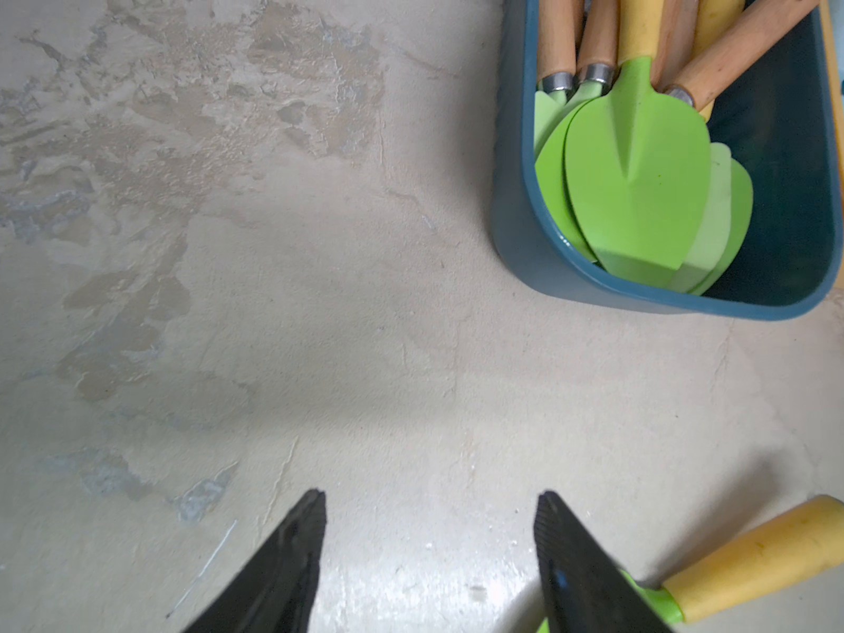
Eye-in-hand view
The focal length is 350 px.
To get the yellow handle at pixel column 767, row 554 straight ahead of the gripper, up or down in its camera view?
down
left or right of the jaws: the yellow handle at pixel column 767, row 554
right
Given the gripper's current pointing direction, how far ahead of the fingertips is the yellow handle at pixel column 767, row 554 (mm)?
roughly 44 mm
